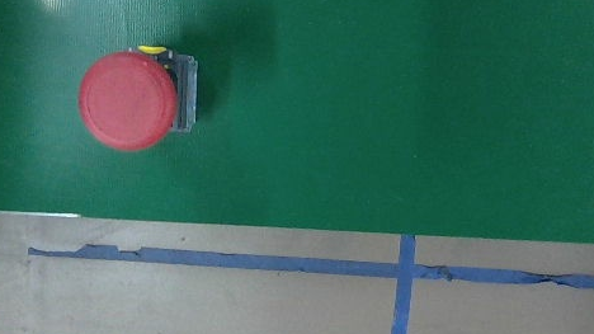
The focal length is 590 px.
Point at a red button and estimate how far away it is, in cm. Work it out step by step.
Pixel: (128, 102)
Edges: (79, 101), (177, 101)
Span in the image = 177 − 79 = 98 px
Actual span ≈ 3.9 cm
Distance = focal length × actual span / span in the image = 590 × 3.9 / 98 = 23.5 cm
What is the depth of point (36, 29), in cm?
30.3
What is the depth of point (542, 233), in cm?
30.9
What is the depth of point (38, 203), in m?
0.314
